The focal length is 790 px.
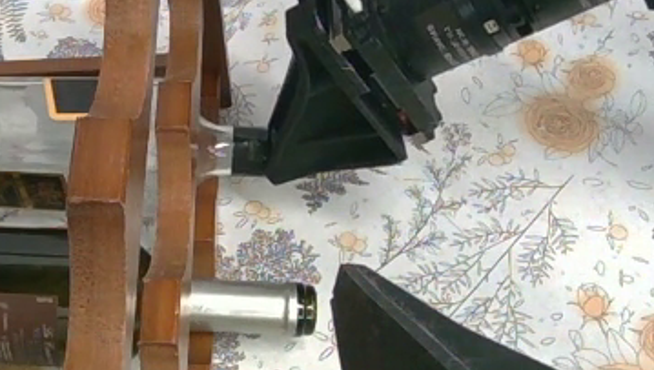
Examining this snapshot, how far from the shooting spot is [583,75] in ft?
1.775

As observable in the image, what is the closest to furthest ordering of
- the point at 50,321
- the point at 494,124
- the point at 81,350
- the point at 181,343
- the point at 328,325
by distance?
the point at 81,350 → the point at 181,343 → the point at 50,321 → the point at 328,325 → the point at 494,124

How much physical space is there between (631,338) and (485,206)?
0.101 meters

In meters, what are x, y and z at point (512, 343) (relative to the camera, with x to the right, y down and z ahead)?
(0.096, 0.085, 0.451)

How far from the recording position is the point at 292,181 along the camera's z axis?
495 millimetres

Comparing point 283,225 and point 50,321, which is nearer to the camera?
point 50,321

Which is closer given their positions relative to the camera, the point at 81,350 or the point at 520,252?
the point at 81,350

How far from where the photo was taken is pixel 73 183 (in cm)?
19.4

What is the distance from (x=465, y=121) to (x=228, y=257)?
0.174 m

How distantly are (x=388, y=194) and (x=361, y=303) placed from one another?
0.359 m

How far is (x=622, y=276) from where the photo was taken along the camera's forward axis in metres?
0.473

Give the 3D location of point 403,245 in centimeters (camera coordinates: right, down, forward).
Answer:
(4.2, 3.5, 47.7)

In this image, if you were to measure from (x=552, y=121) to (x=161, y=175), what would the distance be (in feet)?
0.924

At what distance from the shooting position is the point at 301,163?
0.436 metres

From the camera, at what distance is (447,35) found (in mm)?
366

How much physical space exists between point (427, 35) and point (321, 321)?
0.567 ft

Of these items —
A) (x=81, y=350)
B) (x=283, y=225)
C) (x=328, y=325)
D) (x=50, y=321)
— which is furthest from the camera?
(x=283, y=225)

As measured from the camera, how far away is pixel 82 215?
0.193 meters

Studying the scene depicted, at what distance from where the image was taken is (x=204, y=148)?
43.5cm

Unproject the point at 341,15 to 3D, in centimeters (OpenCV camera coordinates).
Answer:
(0.5, -7.4, 35.0)

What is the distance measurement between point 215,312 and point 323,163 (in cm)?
10.0

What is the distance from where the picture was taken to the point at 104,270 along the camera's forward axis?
19.5 cm
